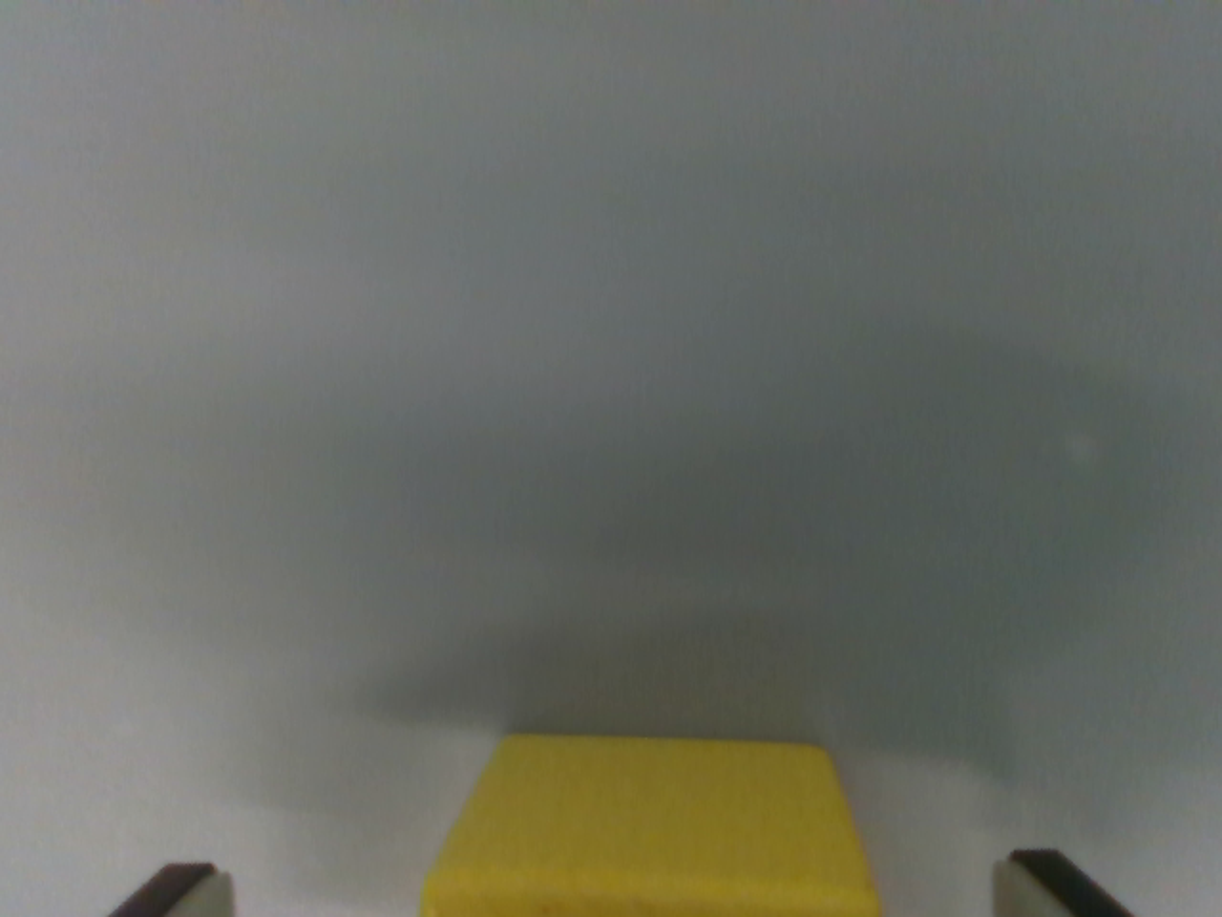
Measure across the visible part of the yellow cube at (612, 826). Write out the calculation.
Physical size ≈ 4.2 cm
Endpoints: (455, 826), (852, 826)
Apparent size = 852 − 455 = 397 px
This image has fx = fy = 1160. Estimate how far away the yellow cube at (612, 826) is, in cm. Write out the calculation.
Depth = focal length × physical size / apparent size = 1160 × 4.2 / 397 = 12.3 cm
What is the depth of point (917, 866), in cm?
15.2
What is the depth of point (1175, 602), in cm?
14.7
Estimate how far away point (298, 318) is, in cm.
15.1
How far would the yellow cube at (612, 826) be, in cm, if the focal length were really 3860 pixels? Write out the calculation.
Depth = focal length × physical size / apparent size = 3860 × 4.2 / 397 = 40.8 cm
